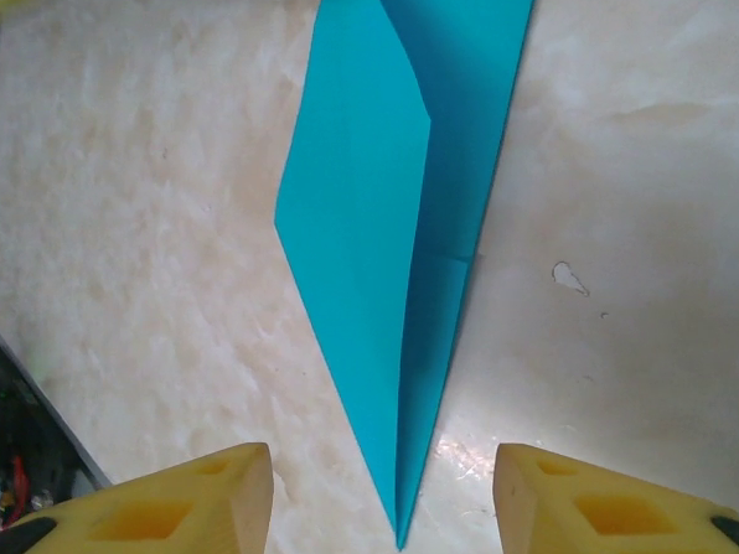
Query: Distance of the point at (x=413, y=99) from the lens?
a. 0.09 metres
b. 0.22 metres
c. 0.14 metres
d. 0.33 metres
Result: c
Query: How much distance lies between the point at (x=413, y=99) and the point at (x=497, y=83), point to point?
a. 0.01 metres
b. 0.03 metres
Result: b
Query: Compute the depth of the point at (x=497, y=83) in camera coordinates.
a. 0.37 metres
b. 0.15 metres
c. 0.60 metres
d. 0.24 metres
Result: b
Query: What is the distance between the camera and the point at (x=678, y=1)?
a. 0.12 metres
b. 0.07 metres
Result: a
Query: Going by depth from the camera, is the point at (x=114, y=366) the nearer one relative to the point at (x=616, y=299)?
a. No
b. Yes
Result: a
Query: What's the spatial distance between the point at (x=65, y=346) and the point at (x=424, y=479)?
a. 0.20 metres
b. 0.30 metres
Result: b
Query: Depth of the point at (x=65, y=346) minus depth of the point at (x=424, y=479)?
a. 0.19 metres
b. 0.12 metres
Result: a
